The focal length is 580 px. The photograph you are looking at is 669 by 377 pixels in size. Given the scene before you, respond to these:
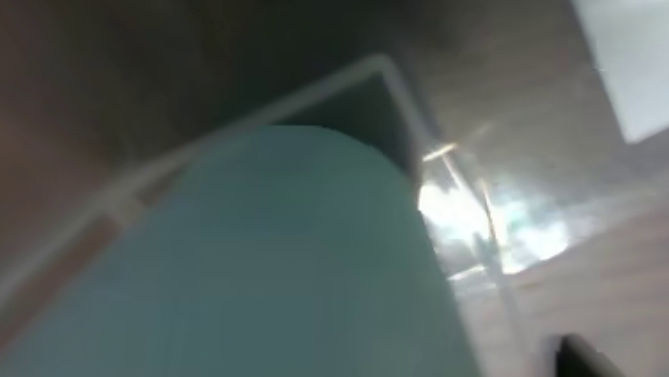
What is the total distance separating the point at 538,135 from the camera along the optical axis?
0.14m

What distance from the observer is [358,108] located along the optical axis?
0.442ft

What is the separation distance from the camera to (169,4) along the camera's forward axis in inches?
4.97

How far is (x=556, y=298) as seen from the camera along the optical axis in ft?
0.53

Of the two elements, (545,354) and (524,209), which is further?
(545,354)

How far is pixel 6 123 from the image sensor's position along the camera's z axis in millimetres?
143

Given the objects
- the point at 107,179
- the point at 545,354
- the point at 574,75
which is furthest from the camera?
the point at 545,354

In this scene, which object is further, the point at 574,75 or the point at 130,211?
the point at 130,211

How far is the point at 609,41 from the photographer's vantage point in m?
0.12

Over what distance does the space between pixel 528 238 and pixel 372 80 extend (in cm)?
6.1

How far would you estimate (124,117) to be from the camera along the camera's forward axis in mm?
141

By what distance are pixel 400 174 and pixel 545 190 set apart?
0.04m

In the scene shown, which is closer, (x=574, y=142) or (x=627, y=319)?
(x=574, y=142)

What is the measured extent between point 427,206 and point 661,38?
6.9 centimetres

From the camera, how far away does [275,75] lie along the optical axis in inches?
5.21

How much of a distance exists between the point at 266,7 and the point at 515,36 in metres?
0.06

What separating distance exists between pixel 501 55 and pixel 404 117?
27 mm

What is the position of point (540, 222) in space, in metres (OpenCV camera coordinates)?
(0.055, 0.009, 0.147)

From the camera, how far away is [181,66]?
13.3 cm

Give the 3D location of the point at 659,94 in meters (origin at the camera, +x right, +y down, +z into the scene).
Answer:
(0.078, -0.022, 0.127)

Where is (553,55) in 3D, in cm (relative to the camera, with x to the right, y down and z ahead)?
(5.0, -3.0, 12.4)

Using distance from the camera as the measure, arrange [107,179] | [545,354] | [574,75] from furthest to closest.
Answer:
1. [545,354]
2. [107,179]
3. [574,75]

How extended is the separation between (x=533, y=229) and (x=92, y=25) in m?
0.12
